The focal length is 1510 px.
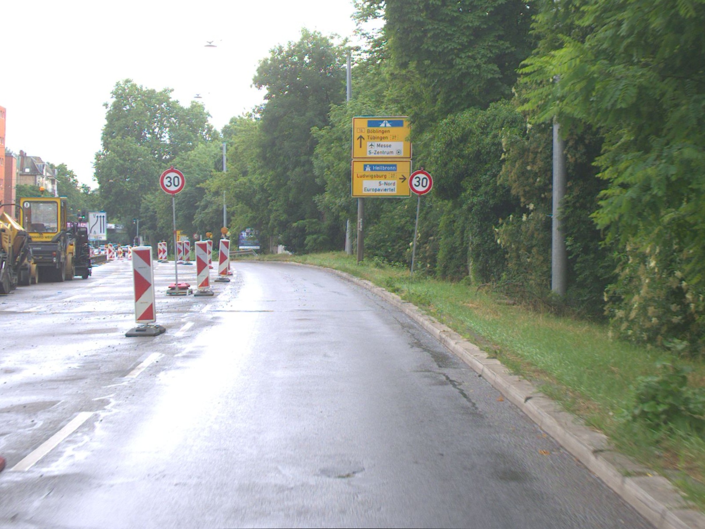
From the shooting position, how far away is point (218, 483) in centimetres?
884

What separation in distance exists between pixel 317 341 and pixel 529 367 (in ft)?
17.3

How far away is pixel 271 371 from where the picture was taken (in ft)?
50.7

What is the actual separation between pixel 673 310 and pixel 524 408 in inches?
301

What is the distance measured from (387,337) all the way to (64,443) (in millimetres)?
10103

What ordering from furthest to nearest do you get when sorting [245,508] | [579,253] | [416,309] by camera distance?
[579,253]
[416,309]
[245,508]

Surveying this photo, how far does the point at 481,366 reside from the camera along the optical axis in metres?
16.2

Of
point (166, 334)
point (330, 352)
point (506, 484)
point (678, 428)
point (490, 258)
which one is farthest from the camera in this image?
point (490, 258)

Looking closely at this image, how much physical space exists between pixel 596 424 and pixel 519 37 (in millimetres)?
35239

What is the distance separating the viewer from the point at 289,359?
16.8 metres

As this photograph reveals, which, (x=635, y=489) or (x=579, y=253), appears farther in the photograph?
(x=579, y=253)

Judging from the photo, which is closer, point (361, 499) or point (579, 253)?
point (361, 499)

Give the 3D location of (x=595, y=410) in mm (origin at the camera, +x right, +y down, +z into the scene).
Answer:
(1816, 1079, 11295)

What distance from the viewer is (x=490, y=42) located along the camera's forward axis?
147 feet

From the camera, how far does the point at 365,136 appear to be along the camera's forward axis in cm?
6711

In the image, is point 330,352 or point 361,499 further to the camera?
point 330,352

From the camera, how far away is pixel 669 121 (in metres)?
13.4

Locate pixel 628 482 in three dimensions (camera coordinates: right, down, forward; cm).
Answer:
(158, 124, 868)

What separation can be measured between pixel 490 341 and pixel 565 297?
45.5 feet

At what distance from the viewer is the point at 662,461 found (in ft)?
29.0

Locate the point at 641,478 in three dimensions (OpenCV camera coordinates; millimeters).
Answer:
(1622, 1191, 8510)

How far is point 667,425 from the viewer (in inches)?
384

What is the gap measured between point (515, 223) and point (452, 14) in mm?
14886
